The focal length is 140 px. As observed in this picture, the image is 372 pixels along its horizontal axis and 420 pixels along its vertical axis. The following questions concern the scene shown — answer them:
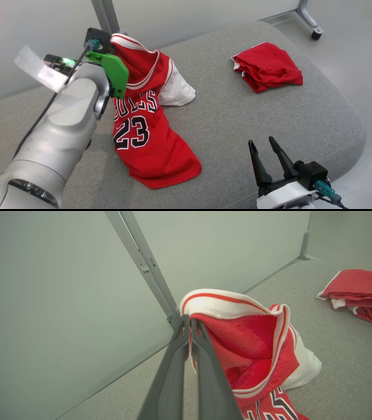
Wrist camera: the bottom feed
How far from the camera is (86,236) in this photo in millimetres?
409

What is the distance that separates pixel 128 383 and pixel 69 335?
14.13 inches

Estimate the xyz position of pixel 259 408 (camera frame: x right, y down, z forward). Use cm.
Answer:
(9.1, 12.0, 17.0)

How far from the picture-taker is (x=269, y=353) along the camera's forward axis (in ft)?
0.49

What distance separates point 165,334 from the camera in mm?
753

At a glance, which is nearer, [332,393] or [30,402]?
[332,393]

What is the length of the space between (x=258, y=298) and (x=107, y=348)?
0.64 metres

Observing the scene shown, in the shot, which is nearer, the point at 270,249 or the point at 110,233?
the point at 110,233

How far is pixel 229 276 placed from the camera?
76.4cm

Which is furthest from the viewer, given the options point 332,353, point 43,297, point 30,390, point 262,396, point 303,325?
point 30,390

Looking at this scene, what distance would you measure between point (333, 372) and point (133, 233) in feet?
2.01

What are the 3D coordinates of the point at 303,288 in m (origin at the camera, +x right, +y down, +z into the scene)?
(0.346, -0.066, 0.408)

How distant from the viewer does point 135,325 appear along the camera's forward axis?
0.64m

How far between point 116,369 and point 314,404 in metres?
0.76

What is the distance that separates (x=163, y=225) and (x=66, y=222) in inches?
11.15

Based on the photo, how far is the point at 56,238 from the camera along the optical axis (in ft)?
1.25

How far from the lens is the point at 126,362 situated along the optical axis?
28.53 inches

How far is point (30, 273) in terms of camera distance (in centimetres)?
38.8

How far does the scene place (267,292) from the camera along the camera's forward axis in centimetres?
44.3

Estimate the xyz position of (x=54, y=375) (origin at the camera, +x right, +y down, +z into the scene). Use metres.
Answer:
(-0.553, 0.271, 0.572)

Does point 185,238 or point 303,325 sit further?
point 185,238

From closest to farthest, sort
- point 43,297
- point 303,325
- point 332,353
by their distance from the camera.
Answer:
point 332,353, point 303,325, point 43,297

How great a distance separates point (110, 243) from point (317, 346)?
0.61 meters
